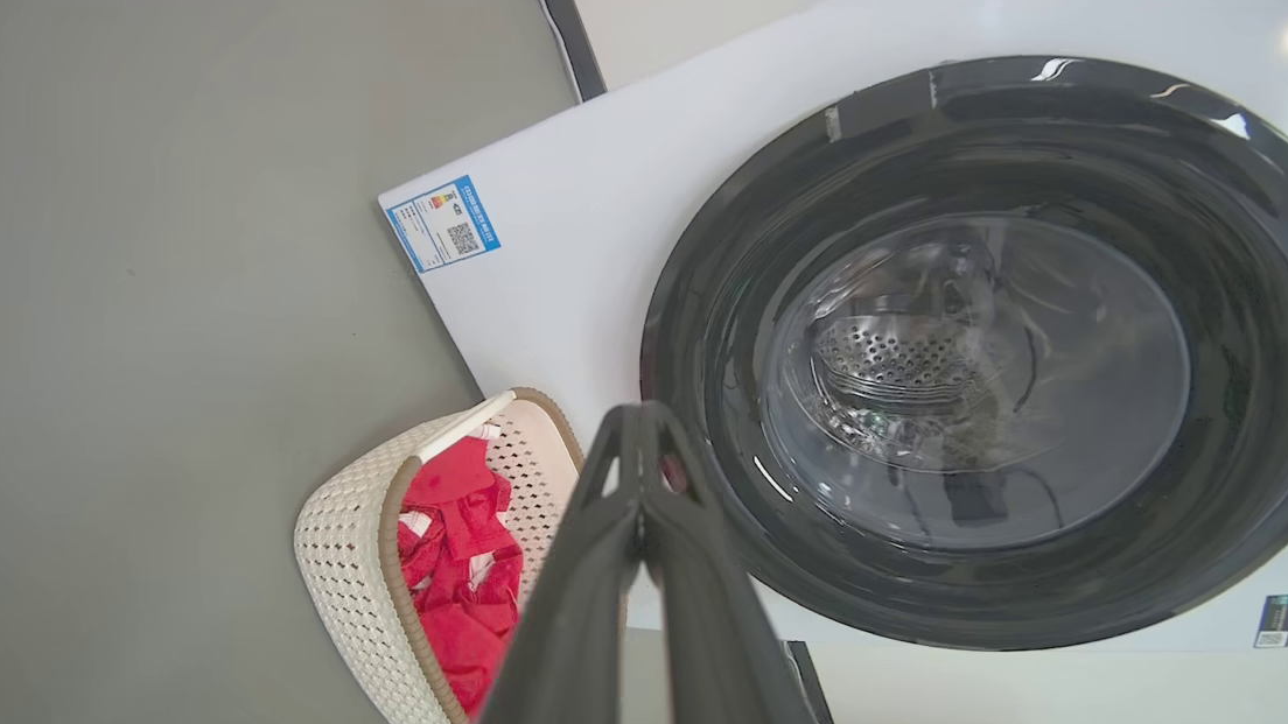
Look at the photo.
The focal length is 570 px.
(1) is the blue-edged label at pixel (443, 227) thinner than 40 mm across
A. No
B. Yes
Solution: A.
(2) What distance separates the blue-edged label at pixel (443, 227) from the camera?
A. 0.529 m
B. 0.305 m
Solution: A.
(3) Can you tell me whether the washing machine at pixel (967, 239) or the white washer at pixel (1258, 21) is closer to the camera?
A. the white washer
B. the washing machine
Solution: A.
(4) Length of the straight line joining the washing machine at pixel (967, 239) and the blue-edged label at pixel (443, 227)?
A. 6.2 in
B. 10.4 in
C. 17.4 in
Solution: C.
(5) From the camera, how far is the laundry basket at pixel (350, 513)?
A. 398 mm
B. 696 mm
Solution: A.
